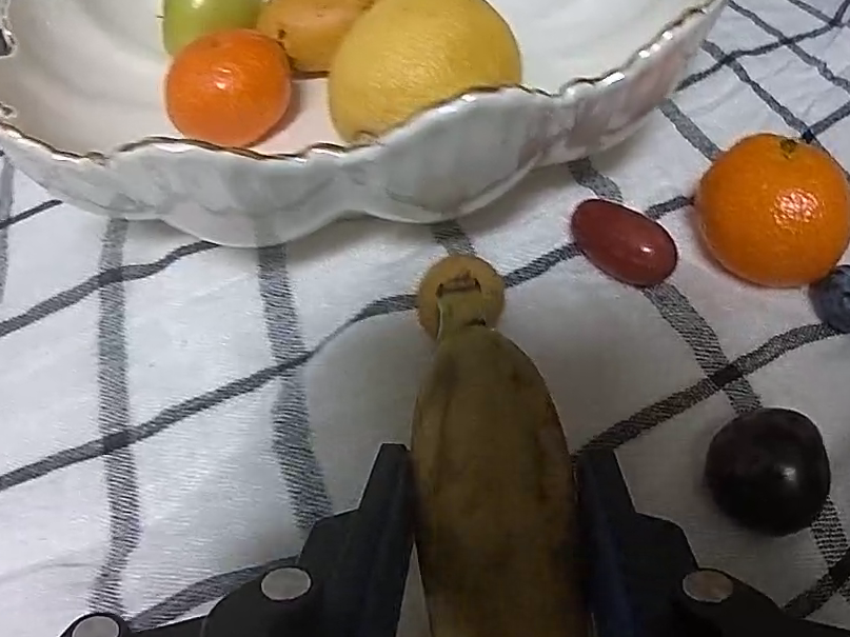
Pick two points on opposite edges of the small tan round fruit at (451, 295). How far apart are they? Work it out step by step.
True size ≈ 2.2 cm
Opposite edges: (416, 303), (503, 285)
Apparent size = √((503 - 416)² + (303 - 285)²) = 89 px
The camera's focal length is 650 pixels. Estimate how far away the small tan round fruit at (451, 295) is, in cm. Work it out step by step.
Distance = focal length · true size / apparent size = 650 · 2.2 / 89 = 16.1 cm
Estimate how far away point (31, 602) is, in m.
0.115
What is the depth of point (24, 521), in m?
0.130
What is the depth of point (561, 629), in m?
0.090
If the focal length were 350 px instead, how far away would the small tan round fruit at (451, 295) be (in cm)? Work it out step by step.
Distance = focal length · true size / apparent size = 350 · 2.2 / 89 = 8.7 cm
